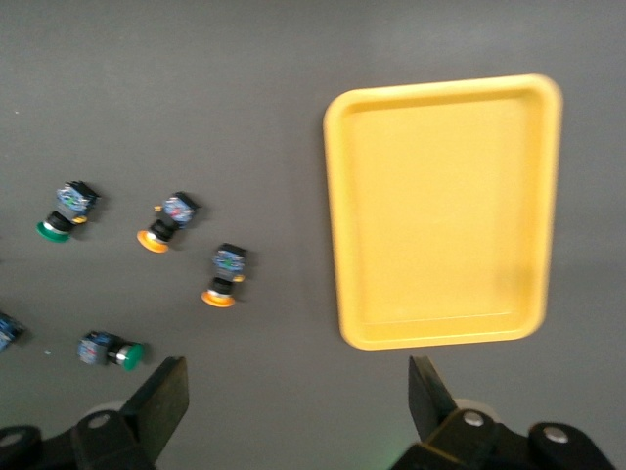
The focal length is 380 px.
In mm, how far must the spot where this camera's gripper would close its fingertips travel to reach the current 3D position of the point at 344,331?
354

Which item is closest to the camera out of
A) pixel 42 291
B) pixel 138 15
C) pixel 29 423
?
pixel 138 15

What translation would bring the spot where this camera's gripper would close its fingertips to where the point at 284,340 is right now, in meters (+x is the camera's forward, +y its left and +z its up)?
(0.383, 0.035, -0.090)

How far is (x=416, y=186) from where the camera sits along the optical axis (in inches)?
18.72

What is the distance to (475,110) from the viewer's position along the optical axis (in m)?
0.449

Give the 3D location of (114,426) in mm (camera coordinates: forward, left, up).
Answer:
(106, 57, -54)

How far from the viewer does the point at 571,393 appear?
0.559 metres

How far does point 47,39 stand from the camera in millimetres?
443

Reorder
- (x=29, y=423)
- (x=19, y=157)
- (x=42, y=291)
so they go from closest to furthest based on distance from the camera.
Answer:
(x=19, y=157) < (x=42, y=291) < (x=29, y=423)

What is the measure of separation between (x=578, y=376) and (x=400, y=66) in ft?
1.667

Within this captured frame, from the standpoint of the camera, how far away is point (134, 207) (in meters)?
0.498

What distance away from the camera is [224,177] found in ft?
1.587

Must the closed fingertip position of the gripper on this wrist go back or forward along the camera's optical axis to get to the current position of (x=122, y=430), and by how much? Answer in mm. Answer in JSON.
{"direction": "back", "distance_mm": 59}

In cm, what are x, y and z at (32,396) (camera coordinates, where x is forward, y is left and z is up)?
(58.6, 44.2, -24.9)

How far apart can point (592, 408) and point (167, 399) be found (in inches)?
26.35

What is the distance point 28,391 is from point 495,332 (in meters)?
0.701

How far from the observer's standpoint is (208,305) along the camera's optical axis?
1.756 ft

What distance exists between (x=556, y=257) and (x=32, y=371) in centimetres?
77.8

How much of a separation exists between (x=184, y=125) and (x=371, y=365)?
41.7 cm

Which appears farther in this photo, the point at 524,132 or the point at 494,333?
the point at 494,333

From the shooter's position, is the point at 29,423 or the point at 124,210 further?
the point at 29,423

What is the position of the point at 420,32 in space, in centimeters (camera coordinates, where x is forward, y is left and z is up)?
(43.0, -11.9, 23.3)

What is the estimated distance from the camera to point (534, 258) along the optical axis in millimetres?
481

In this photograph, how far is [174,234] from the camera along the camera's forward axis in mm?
507

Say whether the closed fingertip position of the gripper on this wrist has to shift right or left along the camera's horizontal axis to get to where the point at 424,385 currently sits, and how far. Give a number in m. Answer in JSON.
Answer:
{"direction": "right", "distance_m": 0.047}

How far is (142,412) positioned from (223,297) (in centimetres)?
39.1

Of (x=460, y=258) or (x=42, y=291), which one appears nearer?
(x=460, y=258)
